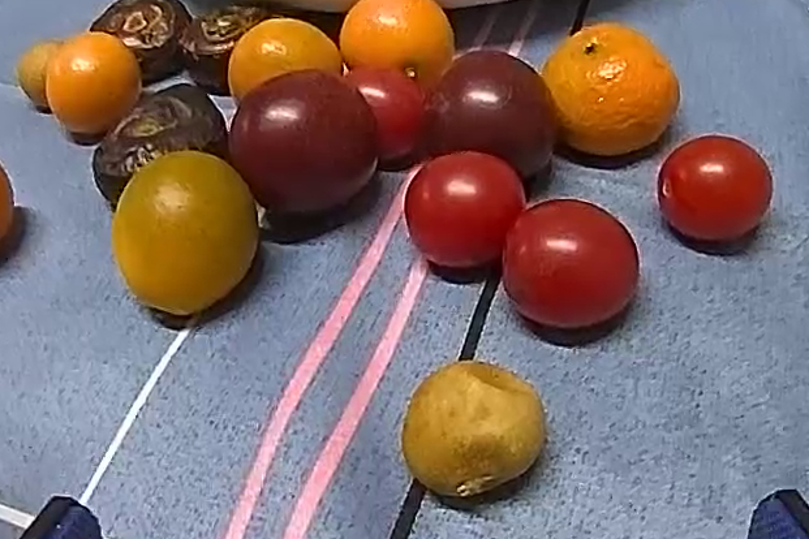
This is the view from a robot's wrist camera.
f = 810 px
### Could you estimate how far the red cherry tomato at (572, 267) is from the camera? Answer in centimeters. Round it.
18 cm.

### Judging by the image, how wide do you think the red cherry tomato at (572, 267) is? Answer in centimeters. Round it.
3 cm.

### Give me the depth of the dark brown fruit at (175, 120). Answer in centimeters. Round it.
23 cm.

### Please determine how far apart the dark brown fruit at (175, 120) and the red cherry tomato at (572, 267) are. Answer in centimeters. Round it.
13 cm.

